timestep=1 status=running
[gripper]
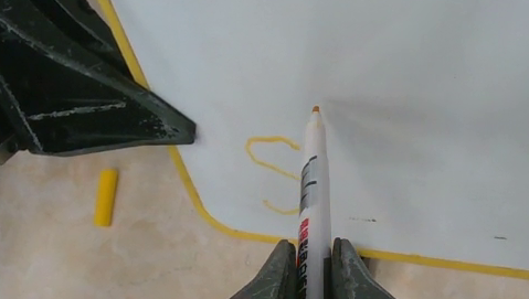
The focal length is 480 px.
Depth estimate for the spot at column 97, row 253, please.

36.4 cm

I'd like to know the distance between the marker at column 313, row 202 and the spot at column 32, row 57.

15.6 cm

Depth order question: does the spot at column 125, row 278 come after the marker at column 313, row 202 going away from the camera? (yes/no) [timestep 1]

yes

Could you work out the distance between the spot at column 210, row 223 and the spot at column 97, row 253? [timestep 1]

11.2 cm

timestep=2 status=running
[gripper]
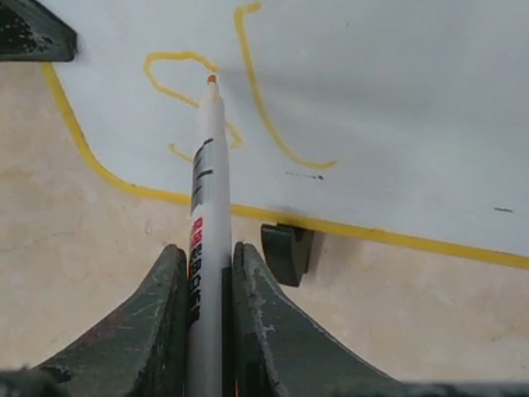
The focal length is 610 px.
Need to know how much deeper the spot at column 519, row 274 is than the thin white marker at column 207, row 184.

8.8 cm

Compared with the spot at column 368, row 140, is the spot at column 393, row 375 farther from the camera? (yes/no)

yes

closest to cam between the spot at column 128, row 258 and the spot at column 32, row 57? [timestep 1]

the spot at column 32, row 57

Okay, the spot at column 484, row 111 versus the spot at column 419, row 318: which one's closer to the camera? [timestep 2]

the spot at column 484, row 111

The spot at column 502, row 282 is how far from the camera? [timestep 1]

24.9 cm

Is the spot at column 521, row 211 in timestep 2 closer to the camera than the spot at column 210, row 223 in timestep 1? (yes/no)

yes

